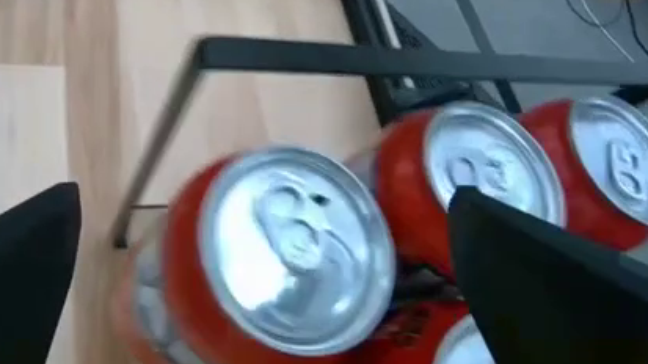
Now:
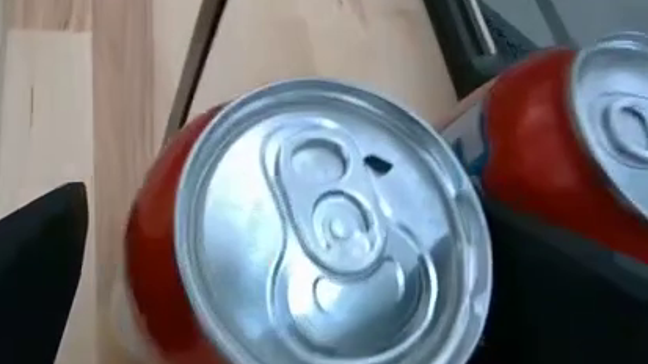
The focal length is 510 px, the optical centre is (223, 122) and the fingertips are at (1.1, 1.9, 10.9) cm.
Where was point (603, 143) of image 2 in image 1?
[444, 183]
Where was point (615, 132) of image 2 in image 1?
[453, 175]
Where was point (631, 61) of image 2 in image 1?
[470, 123]
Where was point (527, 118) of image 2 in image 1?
[399, 167]
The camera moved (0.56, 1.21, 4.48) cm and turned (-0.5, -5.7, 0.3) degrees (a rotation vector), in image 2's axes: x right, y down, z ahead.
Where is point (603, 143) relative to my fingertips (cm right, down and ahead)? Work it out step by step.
In image 1: (444, 183)
Lens distortion: small
Corrected for the turn = (444, 183) rotated by (0.5, 5.7, -0.3) degrees = (507, 180)
Parallax in x = 507 - 603 = -96 px
Pixels from centre = 507 - 223 = 284 px
Depth = (focal length * move right - pixels from centre * move ahead) / parallax = (510 * 0.56 - 284 * 4.48) / (-96) = (285.6 - 1272.32) / (-96) = -986.72 / (-96) = 10.3 cm
Right of the camera = (x - centre x) * depth / focal length = (603 - 223) * 10.3 / 510 = 7.7 cm
Down from the camera = (y - centre y) * depth / focal length = (143 - 122) * 10.3 / 510 = 0.4 cm
From the fingertips = (right, down, depth) - fingertips = (7.7, 0.4, 10.3) - (1.1, 1.9, 10.9) = (6.6, -1.5, -0.6) cm
Between the fingers? no
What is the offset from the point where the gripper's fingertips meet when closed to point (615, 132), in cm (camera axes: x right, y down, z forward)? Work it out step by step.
In image 1: (453, 175)
Lens distortion: small
Corrected for the turn = (453, 175) rotated by (0.5, 5.7, -0.3) degrees = (517, 172)
Parallax in x = 517 - 615 = -98 px
Pixels from centre = 517 - 223 = 294 px
Depth = (focal length * move right - pixels from centre * move ahead) / parallax = (510 * 0.56 - 294 * 4.48) / (-98) = (285.6 - 1317.12) / (-98) = -1031.52 / (-98) = 10.5 cm
Right of the camera = (x - centre x) * depth / focal length = (615 - 223) * 10.5 / 510 = 8.1 cm
Down from the camera = (y - centre y) * depth / focal length = (132 - 122) * 10.5 / 510 = 0.2 cm
From the fingertips = (right, down, depth) - fingertips = (8.1, 0.2, 10.5) - (1.1, 1.9, 10.9) = (7.0, -1.7, -0.4) cm
Between the fingers? no
